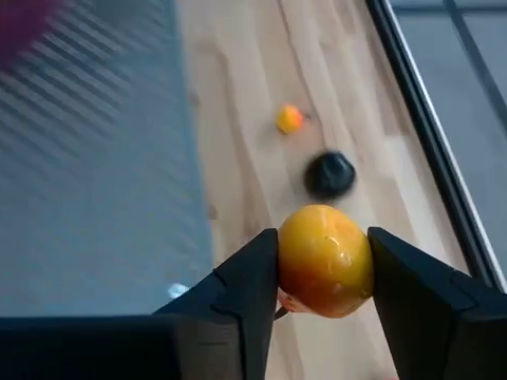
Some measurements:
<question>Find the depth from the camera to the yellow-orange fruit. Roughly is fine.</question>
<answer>Approx. 9 cm</answer>
